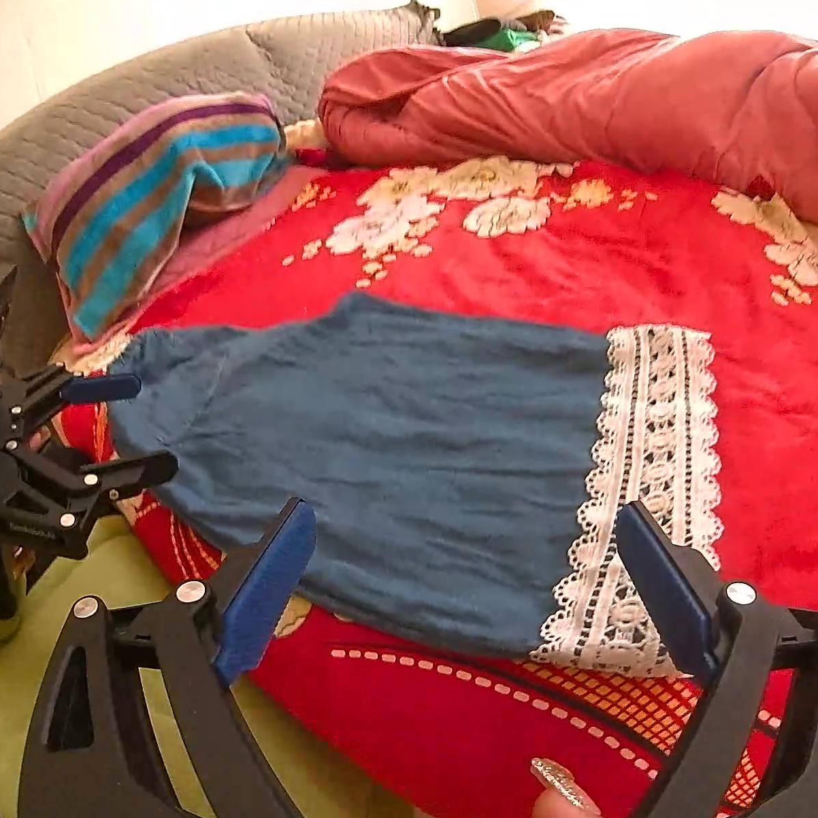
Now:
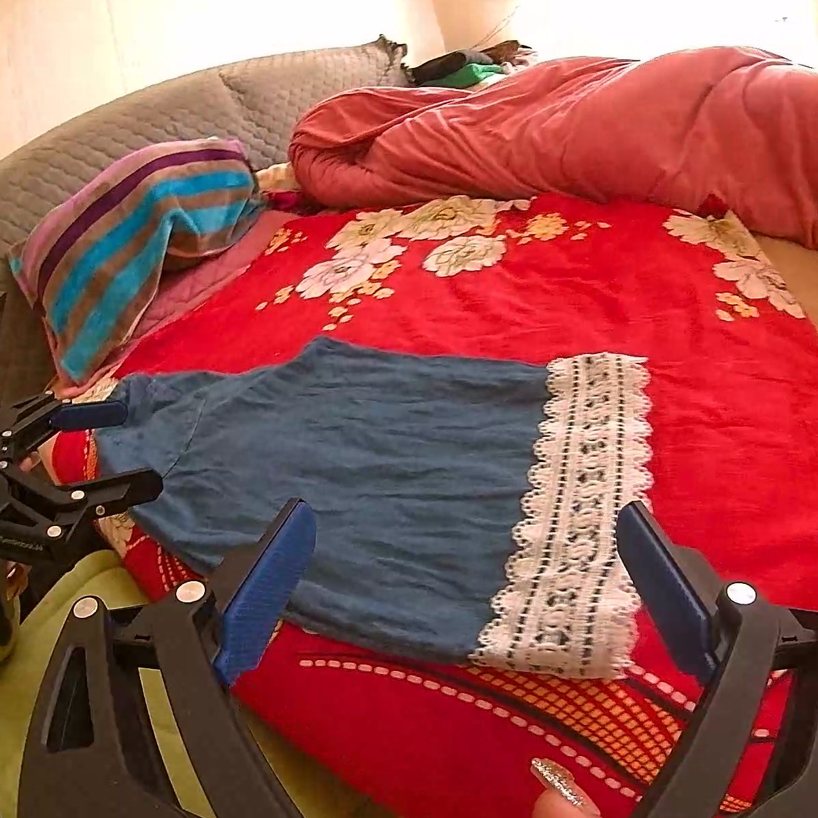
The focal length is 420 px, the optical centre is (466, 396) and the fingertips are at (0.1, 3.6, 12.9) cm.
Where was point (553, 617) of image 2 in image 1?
[626, 611]
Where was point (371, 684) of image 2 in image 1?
[412, 679]
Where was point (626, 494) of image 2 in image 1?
[696, 478]
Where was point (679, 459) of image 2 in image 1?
[744, 444]
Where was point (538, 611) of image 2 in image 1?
[607, 604]
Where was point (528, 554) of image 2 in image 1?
[593, 539]
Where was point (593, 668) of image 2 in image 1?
[662, 667]
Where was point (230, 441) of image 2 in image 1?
[253, 401]
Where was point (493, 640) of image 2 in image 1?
[557, 635]
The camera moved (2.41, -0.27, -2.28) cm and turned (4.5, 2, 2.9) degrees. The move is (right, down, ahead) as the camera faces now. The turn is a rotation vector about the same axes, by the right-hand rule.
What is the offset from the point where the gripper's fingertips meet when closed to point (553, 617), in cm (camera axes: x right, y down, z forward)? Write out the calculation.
Same point in image 1: (626, 611)
Lens distortion: too large to triangulate
Estimated depth ≈ 15.4 cm
Right of the camera ≈ 3.6 cm
Down from the camera ≈ 9.2 cm
Offset = (right, down, depth) − fingertips = (3.6, 9.2, 15.4) − (0.1, 3.6, 12.9) = (3.5, 5.6, 2.5) cm
Is that point where the fingertips would close? no
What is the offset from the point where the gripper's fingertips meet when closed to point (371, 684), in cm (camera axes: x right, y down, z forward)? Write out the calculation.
Same point in image 1: (412, 679)
Lens distortion: too large to triangulate
Estimated depth ≈ 16.3 cm
Right of the camera ≈ -4.6 cm
Down from the camera ≈ 13.8 cm
Offset = (right, down, depth) − fingertips = (-4.6, 13.8, 16.3) − (0.1, 3.6, 12.9) = (-4.7, 10.2, 3.4) cm
Is that point where the fingertips would close? no
